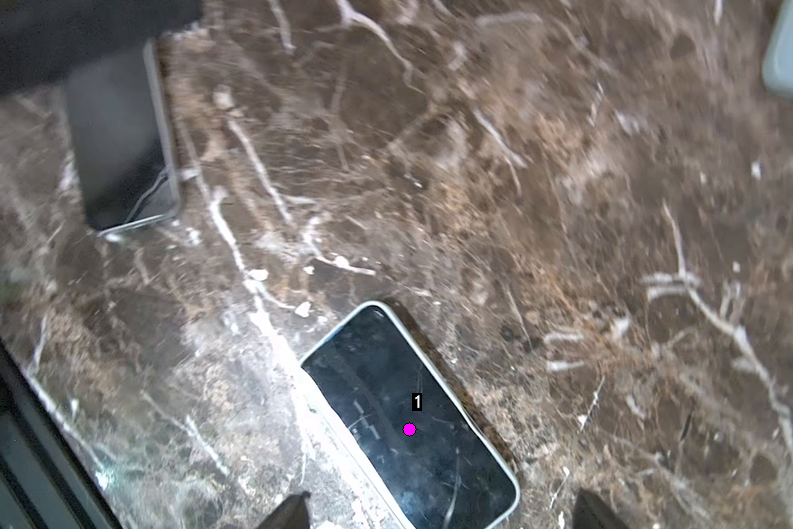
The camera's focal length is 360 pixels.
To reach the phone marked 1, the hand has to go left.
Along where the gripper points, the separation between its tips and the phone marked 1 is 11 centimeters.
